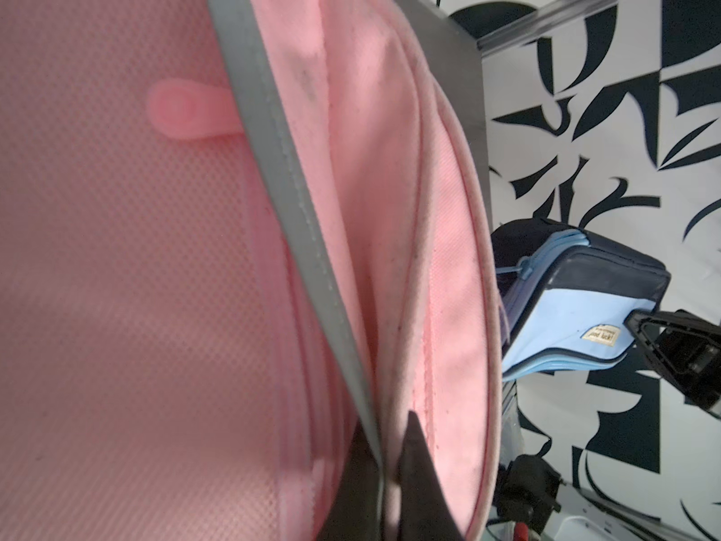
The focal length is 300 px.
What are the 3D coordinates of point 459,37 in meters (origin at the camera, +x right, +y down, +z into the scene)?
(0.193, -0.420, 0.553)

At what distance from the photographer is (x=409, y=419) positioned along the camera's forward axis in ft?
0.25

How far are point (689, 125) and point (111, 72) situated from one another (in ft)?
2.52

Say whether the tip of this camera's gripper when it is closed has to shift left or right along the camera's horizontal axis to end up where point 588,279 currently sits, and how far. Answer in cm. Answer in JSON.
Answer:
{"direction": "right", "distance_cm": 18.3}

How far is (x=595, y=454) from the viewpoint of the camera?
68.0cm

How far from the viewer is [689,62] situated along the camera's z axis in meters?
0.45

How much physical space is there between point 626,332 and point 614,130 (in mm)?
458

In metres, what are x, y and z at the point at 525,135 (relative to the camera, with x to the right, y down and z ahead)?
(0.374, -0.285, 0.645)

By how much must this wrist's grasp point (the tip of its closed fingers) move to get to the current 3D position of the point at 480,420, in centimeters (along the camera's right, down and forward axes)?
(4.6, 1.3, 3.4)

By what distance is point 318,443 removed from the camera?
101mm

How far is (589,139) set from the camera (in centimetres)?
56.8

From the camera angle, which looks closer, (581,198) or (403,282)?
(403,282)

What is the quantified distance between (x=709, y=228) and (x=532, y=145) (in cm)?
33.9

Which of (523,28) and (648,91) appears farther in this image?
(523,28)

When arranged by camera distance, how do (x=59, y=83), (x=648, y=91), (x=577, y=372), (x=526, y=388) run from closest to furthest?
(x=59, y=83), (x=648, y=91), (x=577, y=372), (x=526, y=388)

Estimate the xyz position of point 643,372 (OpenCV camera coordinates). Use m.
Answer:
(0.586, 0.198, 0.585)

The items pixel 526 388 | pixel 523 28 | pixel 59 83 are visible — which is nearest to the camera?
pixel 59 83

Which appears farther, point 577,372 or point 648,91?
point 577,372

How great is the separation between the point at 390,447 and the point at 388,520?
1.3 cm

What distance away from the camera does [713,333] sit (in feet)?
0.81

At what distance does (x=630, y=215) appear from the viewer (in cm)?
54.8

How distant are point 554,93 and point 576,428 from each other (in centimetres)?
71.9

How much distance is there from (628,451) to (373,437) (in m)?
0.88

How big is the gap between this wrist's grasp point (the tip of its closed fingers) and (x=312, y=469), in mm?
27

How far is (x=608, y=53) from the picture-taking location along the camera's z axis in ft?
1.71

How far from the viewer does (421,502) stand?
0.203 feet

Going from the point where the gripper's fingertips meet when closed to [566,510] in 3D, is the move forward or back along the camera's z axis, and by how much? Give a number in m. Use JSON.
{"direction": "forward", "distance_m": 0.321}
